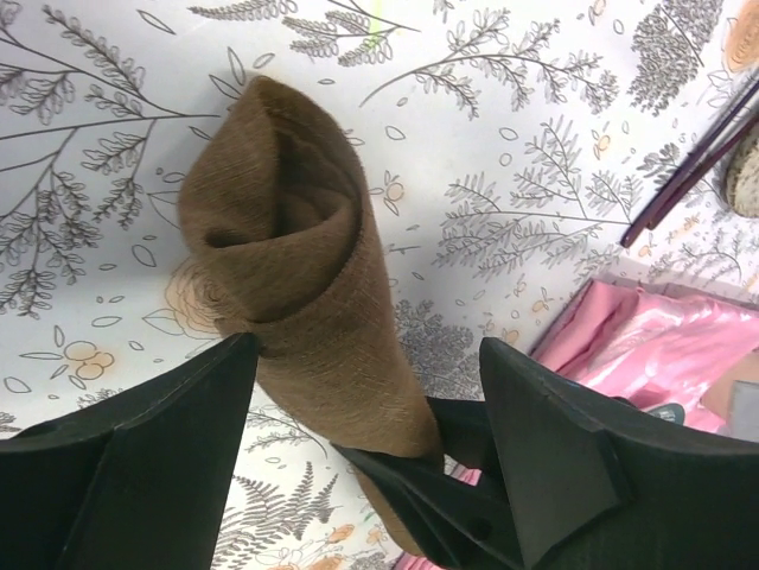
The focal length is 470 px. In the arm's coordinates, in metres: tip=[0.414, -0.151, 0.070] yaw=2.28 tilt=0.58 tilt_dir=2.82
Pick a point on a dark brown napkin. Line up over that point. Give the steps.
Dark brown napkin: pixel (278, 225)
Where the gripper would land: (363, 342)
Gap right in the picture ≈ -0.014 m
Gap up in the picture ≈ 0.032 m
Picture right, in the arm's axes = (cos(yaw), sin(yaw)) = (cos(2.28), sin(2.28)) = (-0.651, 0.759)
Picture up, in the arm's axes = (-sin(yaw), cos(yaw)) = (-0.759, -0.651)
Move = gap right × picture right + gap up × picture up = -0.014 × (-0.651, 0.759) + 0.032 × (-0.759, -0.651) = (-0.015, -0.031) m
Target = tip + move = (0.414, -0.151) + (-0.015, -0.031) = (0.399, -0.182) m
Distance to move = √((-0.015)² + (-0.031)²) = 0.034 m
Lined up before moving (within 0.02 m)? 0.034 ≥ 0.02, so no
